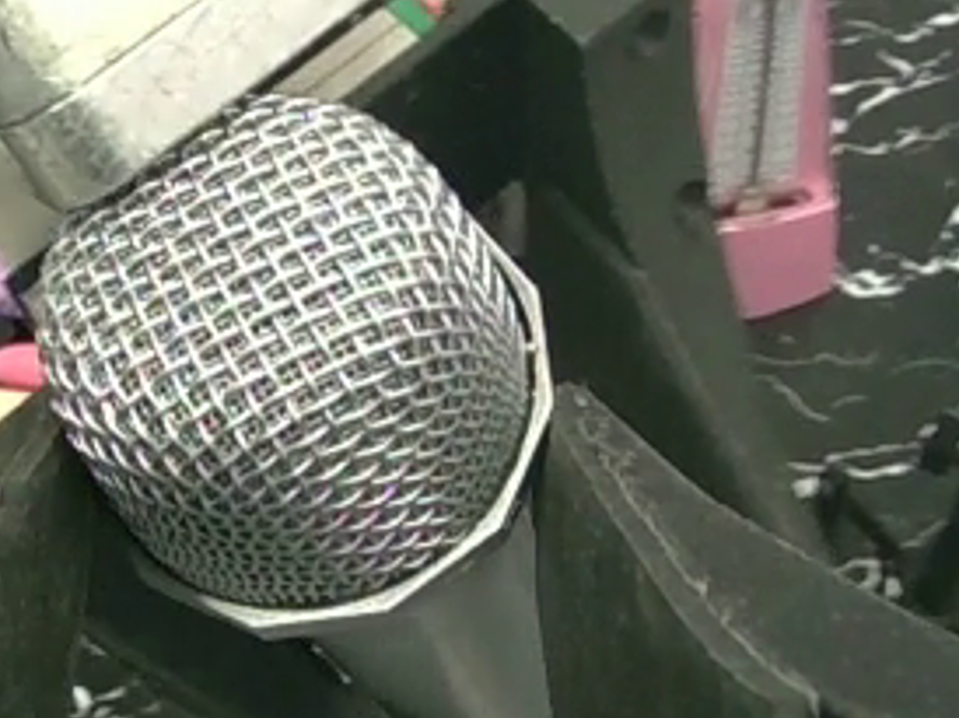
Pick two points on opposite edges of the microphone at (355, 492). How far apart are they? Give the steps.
Actual size ≈ 4.0 cm
Edges: (193, 605), (544, 362)
Size in pixels = √((544 - 193)² + (605 - 362)²) = 427 px
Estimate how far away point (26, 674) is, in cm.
10.5
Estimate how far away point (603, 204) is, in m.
0.193
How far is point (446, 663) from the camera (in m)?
0.143
